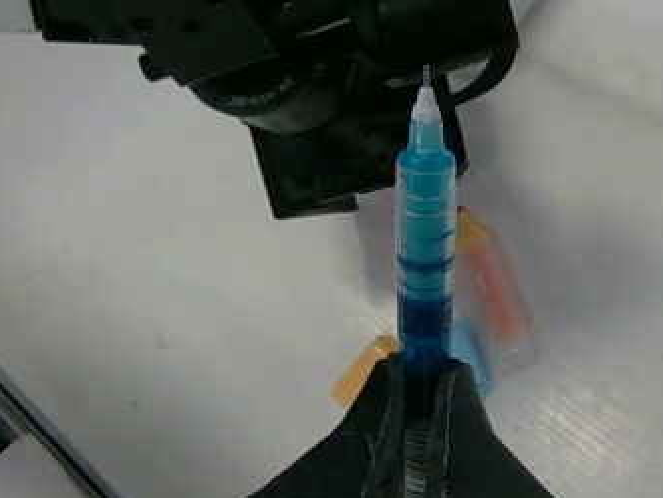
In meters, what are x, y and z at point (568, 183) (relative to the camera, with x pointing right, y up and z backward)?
(0.136, 0.038, -0.434)

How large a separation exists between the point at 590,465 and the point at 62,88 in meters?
0.494

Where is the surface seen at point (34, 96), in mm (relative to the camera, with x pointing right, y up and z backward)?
(-230, 119, -659)

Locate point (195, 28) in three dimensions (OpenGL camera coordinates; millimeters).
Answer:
(-41, 67, -250)

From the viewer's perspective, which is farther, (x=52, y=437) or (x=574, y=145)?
(x=52, y=437)

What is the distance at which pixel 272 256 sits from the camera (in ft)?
1.645

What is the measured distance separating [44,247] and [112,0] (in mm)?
388

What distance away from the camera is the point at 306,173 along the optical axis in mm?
392

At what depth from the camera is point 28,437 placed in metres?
0.525

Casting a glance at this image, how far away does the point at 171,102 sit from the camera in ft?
1.946

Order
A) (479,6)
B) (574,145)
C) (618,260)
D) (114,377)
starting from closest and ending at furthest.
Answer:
(479,6) → (618,260) → (574,145) → (114,377)

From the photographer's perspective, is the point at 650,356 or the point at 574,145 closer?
the point at 650,356

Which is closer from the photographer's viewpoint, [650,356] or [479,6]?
[479,6]

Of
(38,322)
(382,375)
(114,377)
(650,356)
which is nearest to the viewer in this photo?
(382,375)

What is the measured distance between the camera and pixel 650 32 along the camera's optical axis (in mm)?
449

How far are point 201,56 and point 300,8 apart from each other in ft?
0.115

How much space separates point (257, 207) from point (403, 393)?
1.337 feet

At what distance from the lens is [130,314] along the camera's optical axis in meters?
0.533

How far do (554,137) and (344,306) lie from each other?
0.524 feet

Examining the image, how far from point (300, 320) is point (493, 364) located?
0.407 feet

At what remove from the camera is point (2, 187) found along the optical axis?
63.2 centimetres

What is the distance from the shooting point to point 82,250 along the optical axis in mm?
573

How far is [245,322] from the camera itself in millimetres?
492
